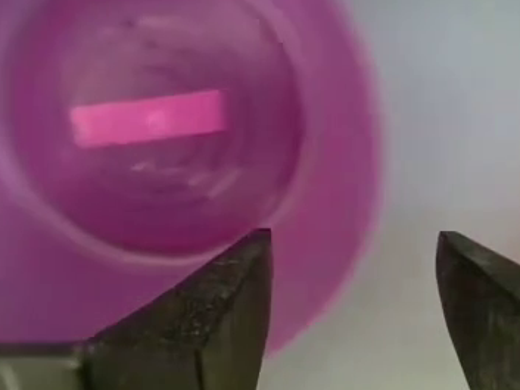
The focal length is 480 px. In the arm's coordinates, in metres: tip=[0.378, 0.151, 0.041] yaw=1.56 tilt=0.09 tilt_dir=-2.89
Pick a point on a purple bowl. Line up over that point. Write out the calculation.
Purple bowl: pixel (329, 122)
Where the gripper would land: (345, 192)
Error right in the picture ≈ -0.005 m
Error up in the picture ≈ 0.022 m
Picture right, in the arm's axes = (cos(yaw), sin(yaw)) = (cos(1.56), sin(1.56)) = (0.011, 1.000)
Picture up, in the arm's axes = (-sin(yaw), cos(yaw)) = (-1.000, 0.011)
Move = error right × picture right + error up × picture up = -0.005 × (0.011, 1.000) + 0.022 × (-1.000, 0.011) = (-0.022, -0.005) m
New position = tip + move = (0.378, 0.151) + (-0.022, -0.005) = (0.356, 0.146) m
Length of the move = √((-0.022)² + (-0.005)²) = 0.023 m
Lined up before moving (within 0.02 m)? 0.023 ≥ 0.02, so no
